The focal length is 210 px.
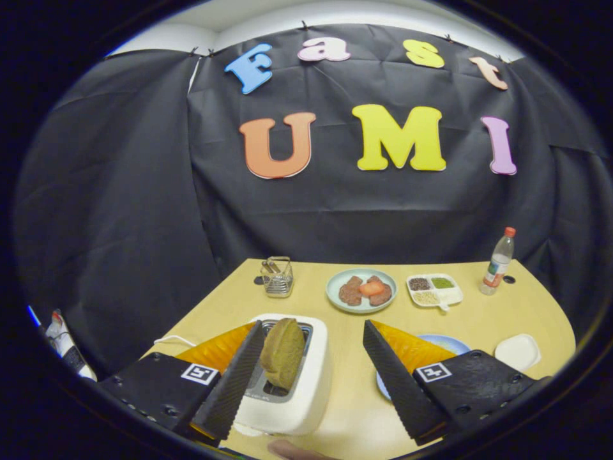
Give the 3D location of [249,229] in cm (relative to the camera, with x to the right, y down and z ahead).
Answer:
(-24.6, -0.2, 87.4)

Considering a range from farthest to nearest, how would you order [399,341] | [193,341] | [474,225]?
[474,225], [193,341], [399,341]

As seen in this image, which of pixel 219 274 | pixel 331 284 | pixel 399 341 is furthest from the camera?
pixel 219 274

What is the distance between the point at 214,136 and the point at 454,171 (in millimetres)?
1032

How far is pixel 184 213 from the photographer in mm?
770

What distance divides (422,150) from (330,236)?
54.8 cm

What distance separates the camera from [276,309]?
510 mm

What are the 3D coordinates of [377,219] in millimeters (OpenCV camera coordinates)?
(271, -48, 760)

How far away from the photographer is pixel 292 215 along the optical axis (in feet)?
2.709

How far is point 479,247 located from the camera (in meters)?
0.681

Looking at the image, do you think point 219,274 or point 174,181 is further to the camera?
point 219,274

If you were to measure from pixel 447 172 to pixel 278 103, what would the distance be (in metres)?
0.762

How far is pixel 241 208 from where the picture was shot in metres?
0.848

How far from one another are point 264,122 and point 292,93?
19.3cm

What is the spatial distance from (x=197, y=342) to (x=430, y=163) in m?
0.992

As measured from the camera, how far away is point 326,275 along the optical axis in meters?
0.679

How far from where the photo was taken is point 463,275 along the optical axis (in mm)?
524

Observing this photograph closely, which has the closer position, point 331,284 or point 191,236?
point 331,284

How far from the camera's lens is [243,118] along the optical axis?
2.433 feet

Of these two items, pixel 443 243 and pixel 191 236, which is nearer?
pixel 443 243

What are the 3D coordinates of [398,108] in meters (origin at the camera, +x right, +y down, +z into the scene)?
(0.348, -0.549, 0.605)

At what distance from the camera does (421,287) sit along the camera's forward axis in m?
0.510

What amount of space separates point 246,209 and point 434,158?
0.807 meters
